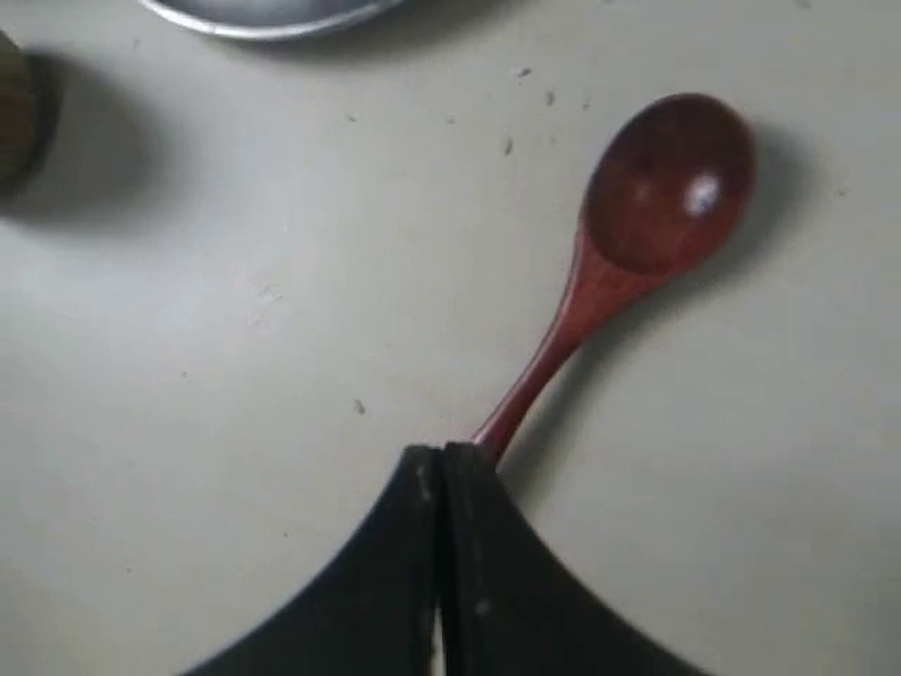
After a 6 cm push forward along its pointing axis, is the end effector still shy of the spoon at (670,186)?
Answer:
yes
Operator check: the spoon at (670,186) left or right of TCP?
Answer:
right
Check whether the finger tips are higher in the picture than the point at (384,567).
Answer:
yes
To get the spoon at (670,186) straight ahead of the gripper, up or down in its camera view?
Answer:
up
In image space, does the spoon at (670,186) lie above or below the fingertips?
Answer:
above
